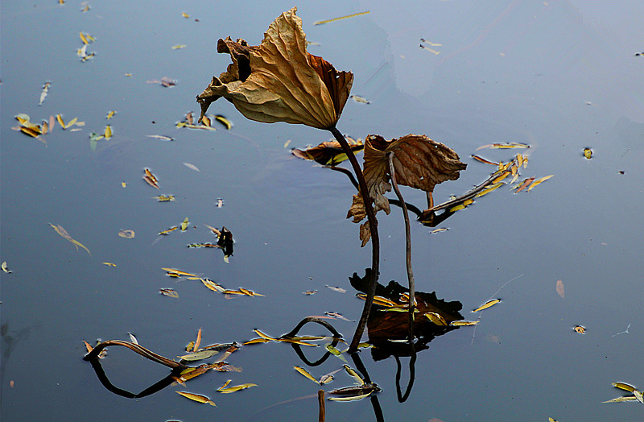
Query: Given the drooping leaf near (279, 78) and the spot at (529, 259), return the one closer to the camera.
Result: The drooping leaf near (279, 78).
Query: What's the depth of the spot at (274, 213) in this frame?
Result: 2.01 meters.
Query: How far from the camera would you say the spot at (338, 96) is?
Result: 1.50 meters.
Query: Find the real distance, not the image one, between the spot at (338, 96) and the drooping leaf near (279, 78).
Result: 0.13 meters.
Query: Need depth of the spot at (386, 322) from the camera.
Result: 1.66 meters.
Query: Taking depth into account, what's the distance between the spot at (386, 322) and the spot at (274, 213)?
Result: 0.51 meters.
